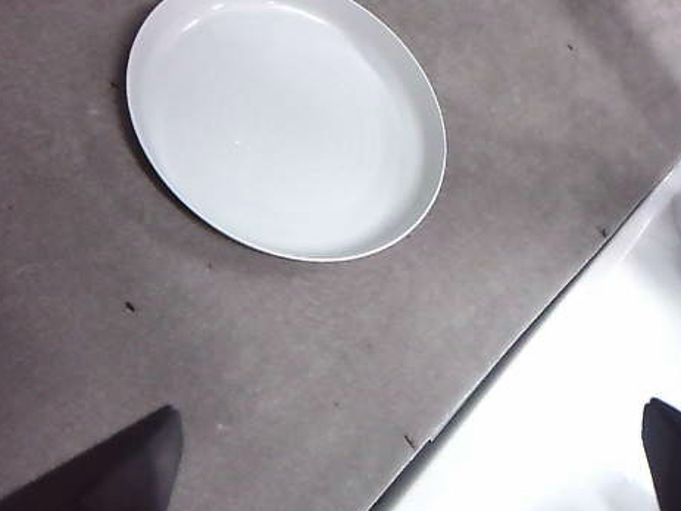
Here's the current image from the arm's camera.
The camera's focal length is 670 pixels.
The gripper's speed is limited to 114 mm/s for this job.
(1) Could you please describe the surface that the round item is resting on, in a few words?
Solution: A flat, greyish-brown surface
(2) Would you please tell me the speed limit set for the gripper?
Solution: The gripper's speed is limited to 114 mm/s.
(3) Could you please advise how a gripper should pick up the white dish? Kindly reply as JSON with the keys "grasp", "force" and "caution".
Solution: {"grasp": "pinch the raised rim", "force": "gentle but firm", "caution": "keep it level and avoid knocking it, as it may be breakable"}
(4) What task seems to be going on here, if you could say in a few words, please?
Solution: Possibly reaching for a plate
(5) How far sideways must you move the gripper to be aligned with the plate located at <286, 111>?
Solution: left by 3.0 inches
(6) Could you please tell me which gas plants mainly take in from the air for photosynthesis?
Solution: Carbon dioxide
